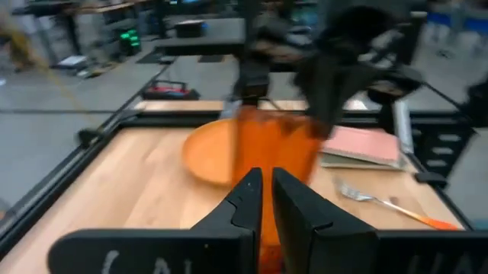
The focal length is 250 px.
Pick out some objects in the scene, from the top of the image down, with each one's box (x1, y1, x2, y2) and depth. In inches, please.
1. orange plate: [182, 119, 235, 186], 22.9 in
2. pink notebook: [323, 126, 400, 165], 21.9 in
3. fork with orange handle: [333, 177, 458, 230], 18.5 in

